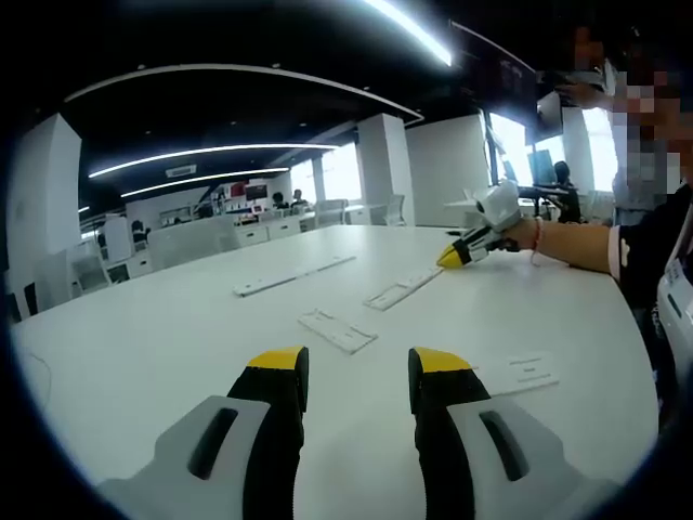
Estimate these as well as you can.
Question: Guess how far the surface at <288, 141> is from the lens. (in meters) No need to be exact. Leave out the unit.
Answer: 4.7

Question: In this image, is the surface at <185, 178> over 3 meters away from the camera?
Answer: Yes

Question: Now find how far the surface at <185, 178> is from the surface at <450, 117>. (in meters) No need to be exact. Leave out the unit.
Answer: 6.6

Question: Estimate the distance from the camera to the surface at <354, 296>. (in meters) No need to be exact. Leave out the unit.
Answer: 0.4

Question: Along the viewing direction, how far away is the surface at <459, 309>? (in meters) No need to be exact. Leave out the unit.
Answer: 0.3

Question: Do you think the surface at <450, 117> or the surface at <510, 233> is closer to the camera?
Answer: surface at <510, 233>

